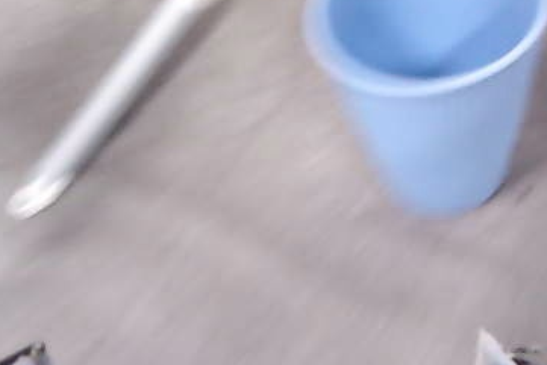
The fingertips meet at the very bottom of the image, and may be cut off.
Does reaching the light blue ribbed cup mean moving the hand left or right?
Right.

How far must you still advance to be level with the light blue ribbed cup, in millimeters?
177 millimetres.

